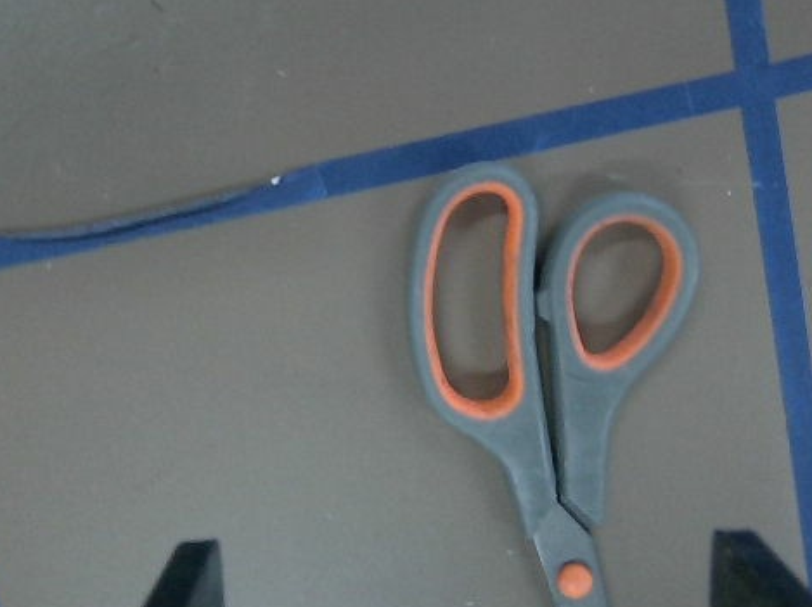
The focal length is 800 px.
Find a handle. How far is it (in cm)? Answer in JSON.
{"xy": [504, 422], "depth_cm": 21.3}
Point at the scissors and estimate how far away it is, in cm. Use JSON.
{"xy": [558, 488], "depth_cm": 22.2}
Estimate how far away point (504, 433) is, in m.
0.214
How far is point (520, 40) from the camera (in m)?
0.211
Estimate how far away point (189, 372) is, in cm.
21.7
